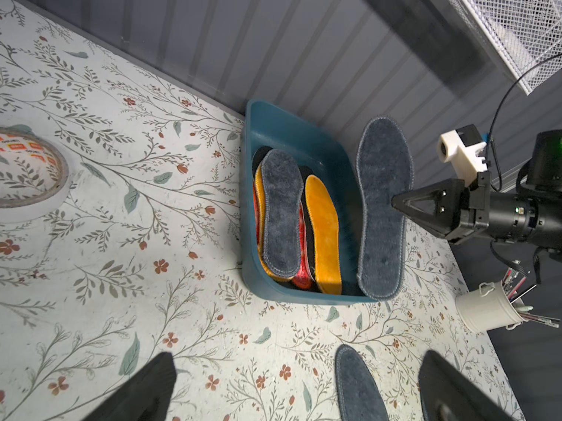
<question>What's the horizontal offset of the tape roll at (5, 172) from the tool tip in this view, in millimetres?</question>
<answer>left: 294</answer>
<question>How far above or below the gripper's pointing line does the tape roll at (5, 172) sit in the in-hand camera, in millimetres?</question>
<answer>up: 17</answer>
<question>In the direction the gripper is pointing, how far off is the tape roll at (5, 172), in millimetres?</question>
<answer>184</answer>
